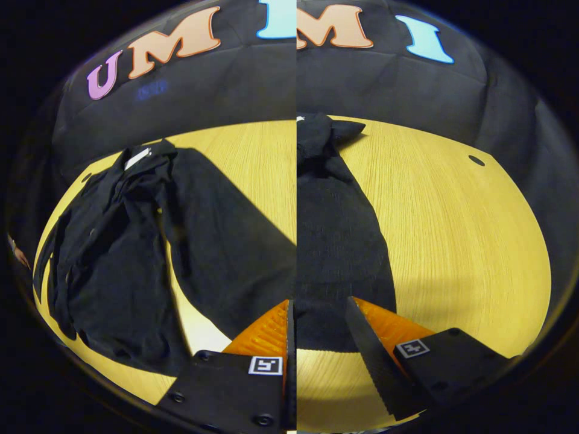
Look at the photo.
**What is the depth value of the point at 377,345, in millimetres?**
About 67 millimetres

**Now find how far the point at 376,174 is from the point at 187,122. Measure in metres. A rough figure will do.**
About 0.67 metres

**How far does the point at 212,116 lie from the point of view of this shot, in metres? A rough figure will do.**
About 0.58 metres

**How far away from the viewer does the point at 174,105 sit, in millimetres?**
About 523 millimetres

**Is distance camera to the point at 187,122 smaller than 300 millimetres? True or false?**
False

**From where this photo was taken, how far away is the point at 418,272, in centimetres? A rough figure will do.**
About 20 centimetres

